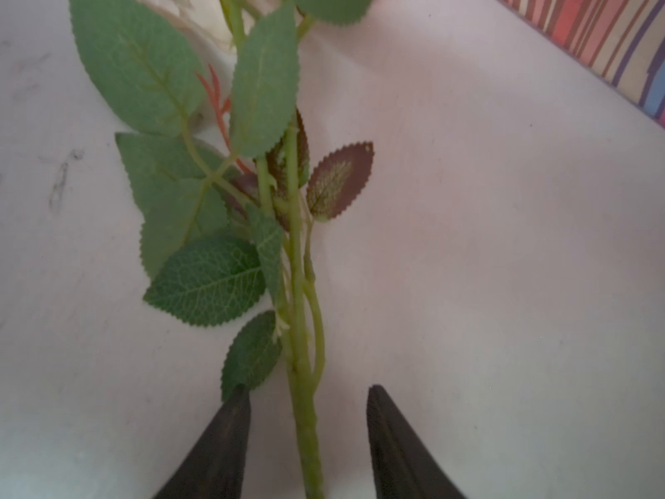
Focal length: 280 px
Range to pixel <105, 100>? Give it in centimetres. Tell me briefly. -> Roughly 9.0 cm.
At what distance from the camera does pixel <136, 382> appear? Give it in centimetres. Answer in a sentence. -> Its depth is about 8.7 cm.
Estimate the distance between the camera and pixel <171, 275>. Give it in centimetres. Tell me briefly. -> 8.9 cm, roughly.
What depth would a depth sensor at the camera report for pixel <22, 319>? Give it in centimetres. Answer in a sentence. -> That's 7.9 cm.
What is the direct line distance between pixel <207, 408> and pixel <136, 382>? Give it in centimetres. Tell me briefly. -> approx 2.5 cm
How far does pixel <207, 408> lie from the point of view of this shot? Give it in centimetres. Answer in a sentence. -> The depth is 9.3 cm.
Find the distance between pixel <50, 58> and the camera. Give it in centimetres. Tell me briefly. -> Around 9.3 cm.
